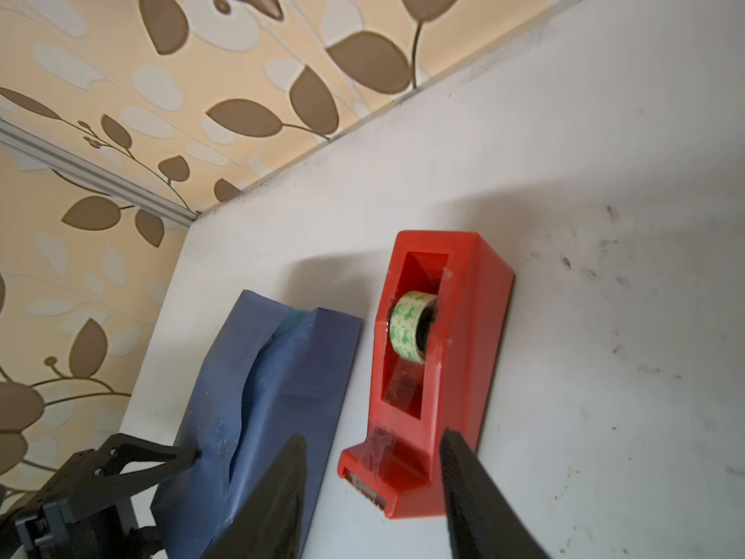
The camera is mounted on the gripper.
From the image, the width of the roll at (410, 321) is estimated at 2.2cm.
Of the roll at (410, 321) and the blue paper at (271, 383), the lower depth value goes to the roll.
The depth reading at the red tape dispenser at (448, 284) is 17.4cm.
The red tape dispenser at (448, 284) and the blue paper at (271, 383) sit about 14.8cm from each other.
